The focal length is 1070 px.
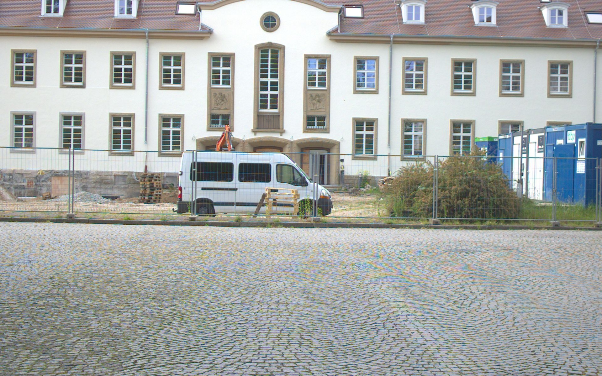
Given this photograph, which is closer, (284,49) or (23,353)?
(23,353)

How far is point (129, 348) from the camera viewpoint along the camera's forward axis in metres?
9.01

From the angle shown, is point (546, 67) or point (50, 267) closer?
point (50, 267)

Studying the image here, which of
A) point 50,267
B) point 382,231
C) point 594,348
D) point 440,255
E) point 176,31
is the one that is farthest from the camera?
point 176,31

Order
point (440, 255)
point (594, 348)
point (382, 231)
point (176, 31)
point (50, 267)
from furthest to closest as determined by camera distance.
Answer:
point (176, 31) > point (382, 231) > point (440, 255) > point (50, 267) > point (594, 348)

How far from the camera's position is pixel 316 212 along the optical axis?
3122 centimetres

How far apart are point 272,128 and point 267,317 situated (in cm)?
5457

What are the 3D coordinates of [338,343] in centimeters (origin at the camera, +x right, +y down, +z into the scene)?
(34, 136, 924)

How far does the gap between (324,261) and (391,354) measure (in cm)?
853

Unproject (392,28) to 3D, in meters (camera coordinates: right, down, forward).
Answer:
(5.62, -9.30, 64.62)

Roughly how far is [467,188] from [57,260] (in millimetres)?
17825

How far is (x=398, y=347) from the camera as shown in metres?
9.10

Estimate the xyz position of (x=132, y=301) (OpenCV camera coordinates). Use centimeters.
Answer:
(-189, 132, 1219)

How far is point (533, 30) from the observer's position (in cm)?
6515

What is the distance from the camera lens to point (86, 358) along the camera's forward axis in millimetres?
8651

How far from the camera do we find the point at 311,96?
65046mm

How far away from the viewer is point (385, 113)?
6508 centimetres

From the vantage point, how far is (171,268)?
15.8m

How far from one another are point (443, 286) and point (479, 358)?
17.2 ft

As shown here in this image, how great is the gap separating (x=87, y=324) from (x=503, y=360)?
162 inches

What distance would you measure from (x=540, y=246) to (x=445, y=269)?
5.71 meters

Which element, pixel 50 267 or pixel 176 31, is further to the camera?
pixel 176 31

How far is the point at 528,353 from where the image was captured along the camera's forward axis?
9101 mm
